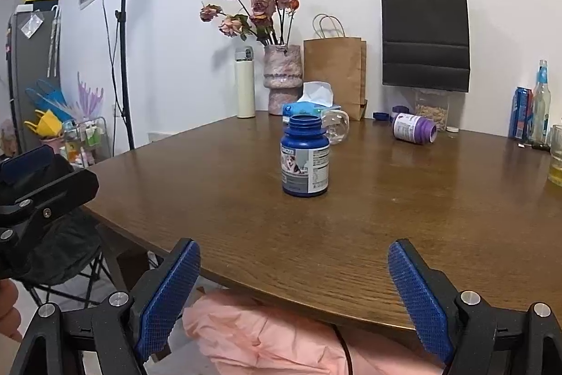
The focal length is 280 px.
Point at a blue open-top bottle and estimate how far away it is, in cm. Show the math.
Position in the image: (306, 161)
Edge pixels: (304, 114), (304, 197)
Span in the image = 197 - 114 = 83 px
Physical span ≈ 10.5 cm
Distance from the camera = focal length * physical span / span in the image = 280 * 10.5 / 83 = 35.4 cm
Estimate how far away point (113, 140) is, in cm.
165.9
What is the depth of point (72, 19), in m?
1.587
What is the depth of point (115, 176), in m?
0.433
